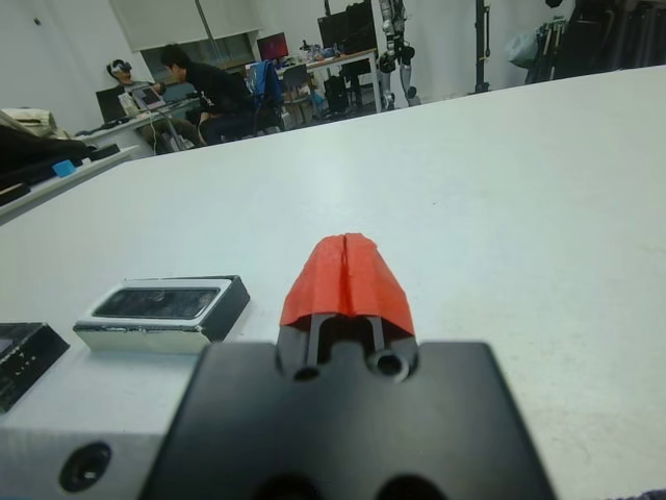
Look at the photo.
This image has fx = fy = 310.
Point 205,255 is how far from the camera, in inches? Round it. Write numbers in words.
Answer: twelve inches
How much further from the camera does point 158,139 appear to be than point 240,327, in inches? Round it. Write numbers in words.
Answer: one hundred nine inches
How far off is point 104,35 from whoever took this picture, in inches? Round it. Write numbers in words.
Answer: one hundred eighteen inches
